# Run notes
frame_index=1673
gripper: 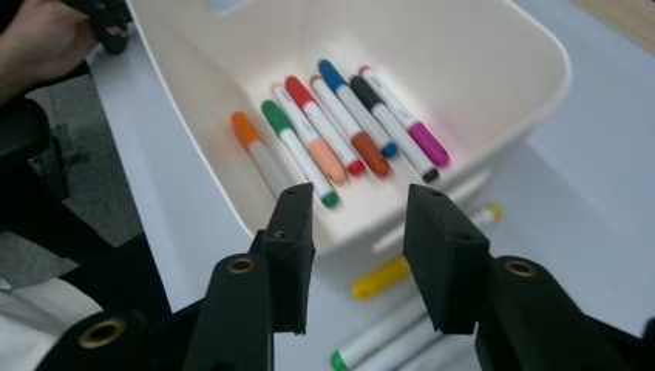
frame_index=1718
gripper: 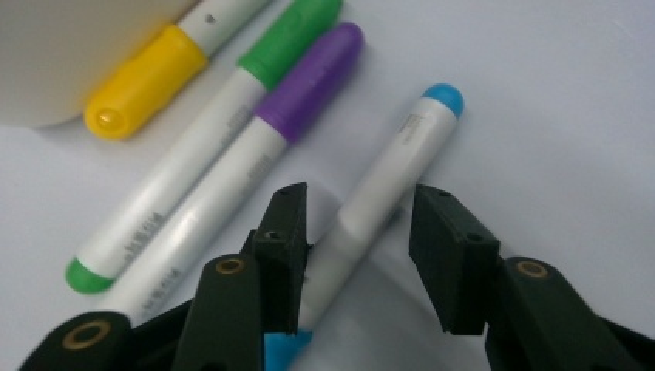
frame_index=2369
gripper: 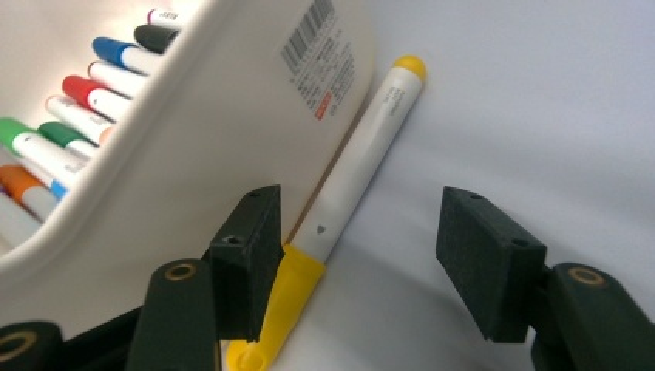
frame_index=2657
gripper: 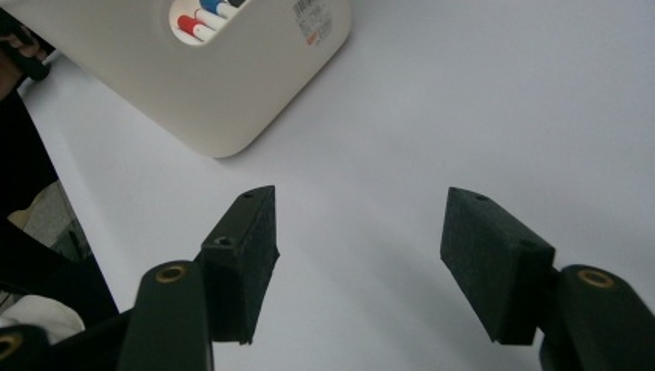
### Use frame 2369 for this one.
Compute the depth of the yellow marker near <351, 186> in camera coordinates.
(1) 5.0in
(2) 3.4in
1

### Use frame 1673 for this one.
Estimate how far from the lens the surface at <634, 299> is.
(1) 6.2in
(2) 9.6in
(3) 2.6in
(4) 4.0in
2

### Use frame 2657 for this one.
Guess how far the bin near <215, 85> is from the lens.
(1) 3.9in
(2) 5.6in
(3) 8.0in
3

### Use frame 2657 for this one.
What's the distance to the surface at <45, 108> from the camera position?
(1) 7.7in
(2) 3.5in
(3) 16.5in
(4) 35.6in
3

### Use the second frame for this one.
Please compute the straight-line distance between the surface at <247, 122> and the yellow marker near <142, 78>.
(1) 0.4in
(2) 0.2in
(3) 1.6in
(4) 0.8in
3

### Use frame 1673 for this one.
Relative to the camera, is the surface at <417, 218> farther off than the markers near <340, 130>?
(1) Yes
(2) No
2

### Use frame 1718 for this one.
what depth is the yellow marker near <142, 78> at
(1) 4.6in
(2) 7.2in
1

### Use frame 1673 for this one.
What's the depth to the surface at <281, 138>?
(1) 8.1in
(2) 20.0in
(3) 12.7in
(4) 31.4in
3

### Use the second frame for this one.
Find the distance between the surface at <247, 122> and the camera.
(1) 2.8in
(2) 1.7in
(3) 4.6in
3

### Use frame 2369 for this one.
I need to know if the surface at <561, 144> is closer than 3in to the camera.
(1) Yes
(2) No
2

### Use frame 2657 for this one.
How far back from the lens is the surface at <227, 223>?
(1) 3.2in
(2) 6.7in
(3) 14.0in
1

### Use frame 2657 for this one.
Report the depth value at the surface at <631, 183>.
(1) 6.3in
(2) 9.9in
1

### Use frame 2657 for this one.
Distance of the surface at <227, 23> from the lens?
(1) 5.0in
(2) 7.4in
2

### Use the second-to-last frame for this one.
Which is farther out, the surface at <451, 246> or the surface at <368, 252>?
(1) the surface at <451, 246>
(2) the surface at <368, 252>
2

